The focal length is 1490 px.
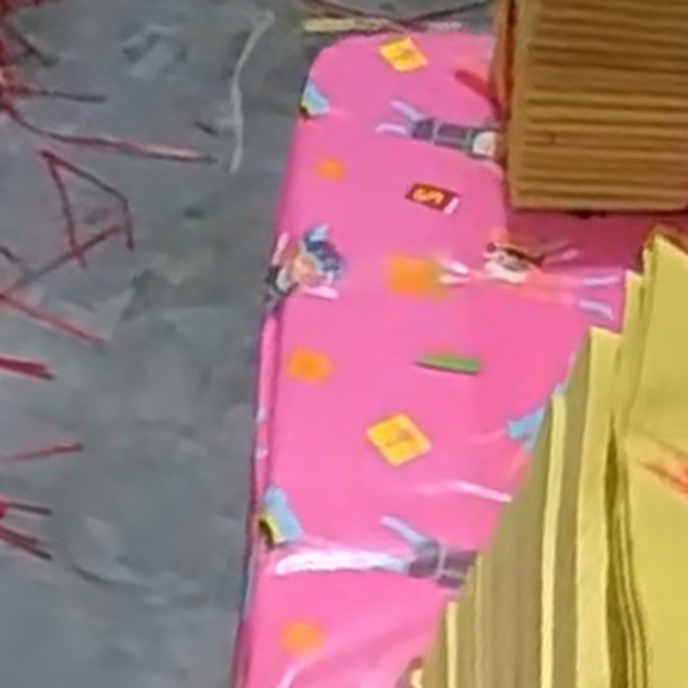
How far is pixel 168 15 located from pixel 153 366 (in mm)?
732

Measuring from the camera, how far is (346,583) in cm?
51.0

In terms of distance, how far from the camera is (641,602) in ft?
0.960

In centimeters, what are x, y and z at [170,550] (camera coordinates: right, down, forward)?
(-16.7, 20.0, 145.7)

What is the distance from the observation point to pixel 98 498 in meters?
1.527

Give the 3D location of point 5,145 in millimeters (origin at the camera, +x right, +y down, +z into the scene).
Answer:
(-410, -240, 1875)

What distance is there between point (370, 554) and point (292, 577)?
0.029m

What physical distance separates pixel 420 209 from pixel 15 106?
4.445 ft

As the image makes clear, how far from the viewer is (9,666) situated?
1.362 meters

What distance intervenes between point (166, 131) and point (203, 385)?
47.6cm

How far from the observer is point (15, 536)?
1455 millimetres

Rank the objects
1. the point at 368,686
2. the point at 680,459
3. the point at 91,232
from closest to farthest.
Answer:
1. the point at 680,459
2. the point at 368,686
3. the point at 91,232

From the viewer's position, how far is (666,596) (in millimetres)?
296

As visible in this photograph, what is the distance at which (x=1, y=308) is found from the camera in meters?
1.683

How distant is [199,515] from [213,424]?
9.5 cm

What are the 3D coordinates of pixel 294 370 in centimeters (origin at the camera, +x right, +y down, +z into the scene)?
(-1.9, 1.1, 58.2)

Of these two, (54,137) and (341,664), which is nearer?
(341,664)

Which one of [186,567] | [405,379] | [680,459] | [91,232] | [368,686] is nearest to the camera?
[680,459]

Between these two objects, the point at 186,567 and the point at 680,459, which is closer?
the point at 680,459

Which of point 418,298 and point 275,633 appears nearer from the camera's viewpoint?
point 275,633

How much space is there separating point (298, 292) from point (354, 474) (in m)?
0.098

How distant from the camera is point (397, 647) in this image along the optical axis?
19.37 inches

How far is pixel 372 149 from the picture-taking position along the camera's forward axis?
2.245ft
